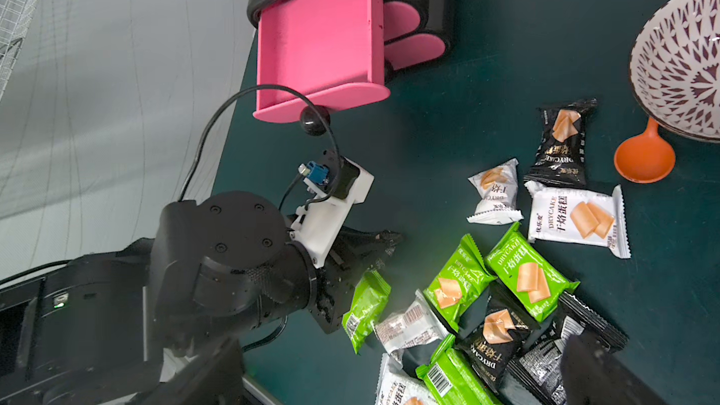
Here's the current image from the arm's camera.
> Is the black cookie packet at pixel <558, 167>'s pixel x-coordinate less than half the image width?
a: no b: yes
a: no
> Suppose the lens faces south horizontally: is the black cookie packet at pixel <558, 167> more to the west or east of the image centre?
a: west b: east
a: west
